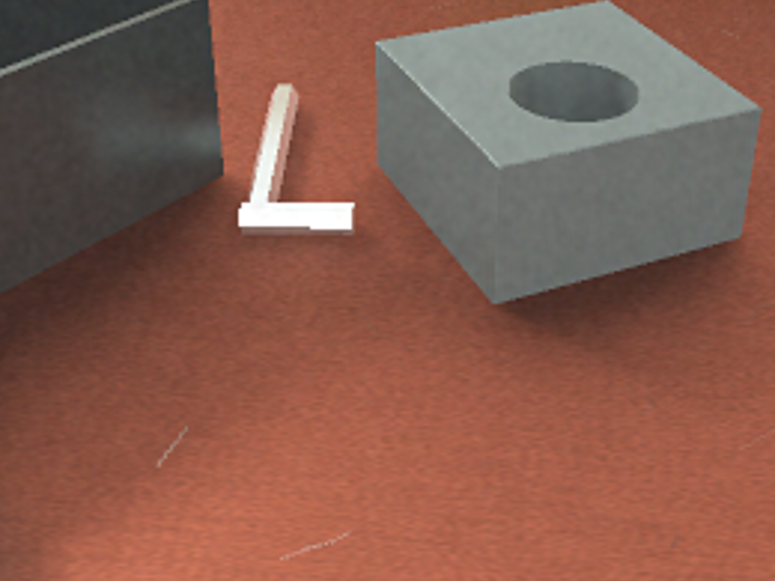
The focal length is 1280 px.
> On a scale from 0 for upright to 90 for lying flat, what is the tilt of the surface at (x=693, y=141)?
About 1°
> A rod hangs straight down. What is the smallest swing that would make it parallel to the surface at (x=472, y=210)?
About 0°
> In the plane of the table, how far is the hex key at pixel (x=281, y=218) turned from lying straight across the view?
About 88°
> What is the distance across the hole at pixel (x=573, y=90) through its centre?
About 3.9 centimetres
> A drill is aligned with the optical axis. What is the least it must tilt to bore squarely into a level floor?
About 54°
